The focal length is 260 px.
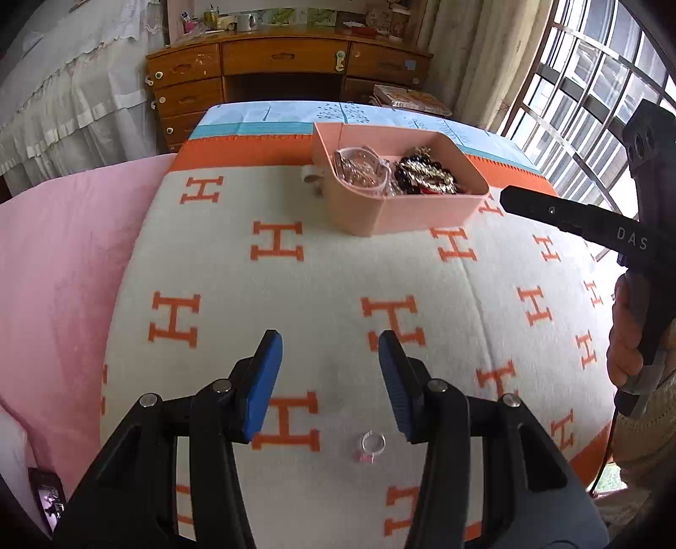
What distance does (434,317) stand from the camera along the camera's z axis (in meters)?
0.20

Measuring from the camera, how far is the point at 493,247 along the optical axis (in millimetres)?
250

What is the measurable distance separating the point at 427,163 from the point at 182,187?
0.30 m

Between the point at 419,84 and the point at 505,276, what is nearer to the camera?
the point at 505,276

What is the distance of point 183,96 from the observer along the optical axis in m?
0.81

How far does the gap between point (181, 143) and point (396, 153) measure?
116.0 centimetres

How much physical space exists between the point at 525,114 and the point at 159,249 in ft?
3.71

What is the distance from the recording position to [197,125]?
1.098ft

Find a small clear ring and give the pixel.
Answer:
(373, 443)

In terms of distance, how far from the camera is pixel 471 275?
0.740 feet

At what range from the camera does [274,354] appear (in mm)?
99

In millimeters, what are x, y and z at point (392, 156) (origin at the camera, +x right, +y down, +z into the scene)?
(80, -142, 313)

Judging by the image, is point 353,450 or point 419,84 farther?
point 419,84

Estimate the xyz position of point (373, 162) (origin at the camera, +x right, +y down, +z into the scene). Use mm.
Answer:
(45, -109, 262)

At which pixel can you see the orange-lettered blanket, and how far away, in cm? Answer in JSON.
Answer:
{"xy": [338, 262], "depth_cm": 21.9}

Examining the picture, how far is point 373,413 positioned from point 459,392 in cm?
10.7

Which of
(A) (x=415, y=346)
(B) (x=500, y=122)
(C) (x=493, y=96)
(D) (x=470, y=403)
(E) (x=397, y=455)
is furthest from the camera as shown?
(B) (x=500, y=122)

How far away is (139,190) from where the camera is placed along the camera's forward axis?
41.3 centimetres

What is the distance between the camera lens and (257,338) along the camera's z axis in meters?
0.18
